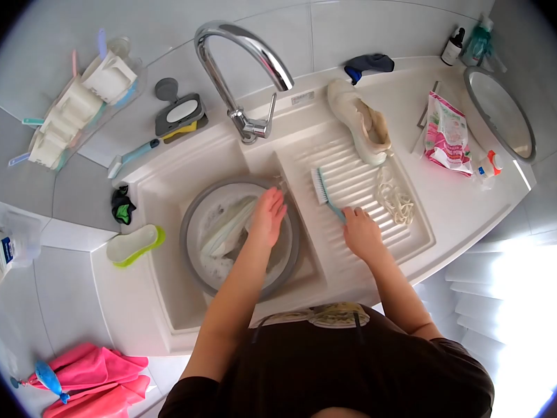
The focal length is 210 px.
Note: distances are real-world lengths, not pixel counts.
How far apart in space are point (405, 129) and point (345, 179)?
245 mm

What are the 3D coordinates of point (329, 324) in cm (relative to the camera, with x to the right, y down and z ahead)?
(6.5, 15.0, 24.3)

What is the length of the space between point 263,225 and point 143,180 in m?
0.47

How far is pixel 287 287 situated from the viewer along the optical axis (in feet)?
1.88

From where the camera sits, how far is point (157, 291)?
1.692 ft

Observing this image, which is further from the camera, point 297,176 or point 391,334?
point 297,176

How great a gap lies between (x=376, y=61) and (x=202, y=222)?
770 millimetres

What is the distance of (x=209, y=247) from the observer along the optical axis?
66.2 cm

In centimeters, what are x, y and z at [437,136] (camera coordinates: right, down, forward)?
(41.2, -18.9, 41.8)

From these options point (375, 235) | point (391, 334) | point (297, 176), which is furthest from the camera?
point (297, 176)

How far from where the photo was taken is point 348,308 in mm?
268

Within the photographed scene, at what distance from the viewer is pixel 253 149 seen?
0.58m

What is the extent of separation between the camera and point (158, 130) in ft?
1.43

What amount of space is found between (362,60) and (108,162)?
86.3cm

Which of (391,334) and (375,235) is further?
(375,235)

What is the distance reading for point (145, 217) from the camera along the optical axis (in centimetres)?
57.4

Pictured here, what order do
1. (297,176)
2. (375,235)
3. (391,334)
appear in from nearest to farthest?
1. (391,334)
2. (375,235)
3. (297,176)

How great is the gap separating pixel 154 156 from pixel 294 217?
0.47 meters

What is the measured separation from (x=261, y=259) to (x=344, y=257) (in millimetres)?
198

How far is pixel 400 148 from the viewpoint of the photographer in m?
0.49

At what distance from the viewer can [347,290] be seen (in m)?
0.45

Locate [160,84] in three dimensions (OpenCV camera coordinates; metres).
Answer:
(-0.271, -0.283, 0.372)
